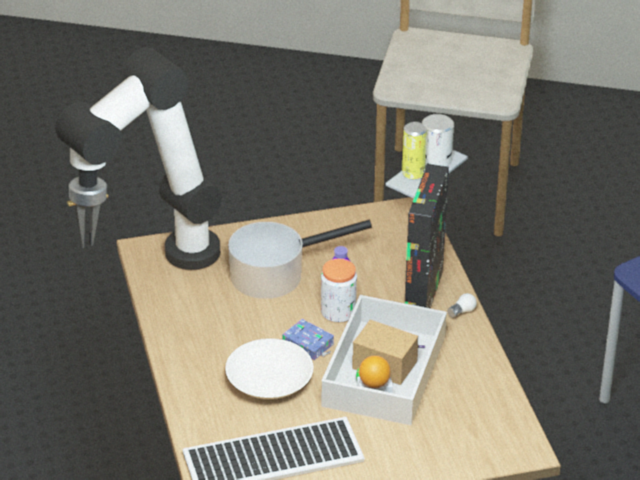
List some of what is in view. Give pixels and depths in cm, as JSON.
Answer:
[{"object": "pot", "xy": [274, 256], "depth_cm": 464.4}, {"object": "box", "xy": [387, 348], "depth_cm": 426.7}]

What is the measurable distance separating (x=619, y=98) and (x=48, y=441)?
244.3 cm

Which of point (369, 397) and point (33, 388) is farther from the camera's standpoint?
point (33, 388)

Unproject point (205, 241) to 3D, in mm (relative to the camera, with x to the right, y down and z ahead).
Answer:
(-268, 4, 4607)

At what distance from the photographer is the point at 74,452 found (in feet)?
17.475

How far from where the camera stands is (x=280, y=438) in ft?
13.576

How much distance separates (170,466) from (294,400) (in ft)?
3.669

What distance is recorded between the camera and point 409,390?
4.280m

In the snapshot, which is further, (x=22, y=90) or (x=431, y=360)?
(x=22, y=90)

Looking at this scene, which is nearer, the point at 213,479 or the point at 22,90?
the point at 213,479

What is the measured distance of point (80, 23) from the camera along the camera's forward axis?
277.73 inches

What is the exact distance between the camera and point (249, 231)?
4601 millimetres

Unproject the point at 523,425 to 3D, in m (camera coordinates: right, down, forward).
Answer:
(0.435, 0.396, 4.199)

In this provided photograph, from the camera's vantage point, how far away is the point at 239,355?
14.197 feet

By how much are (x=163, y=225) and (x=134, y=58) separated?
6.173ft

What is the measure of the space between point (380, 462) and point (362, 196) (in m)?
2.226

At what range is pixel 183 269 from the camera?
181.36 inches

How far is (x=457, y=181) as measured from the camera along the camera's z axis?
6318mm
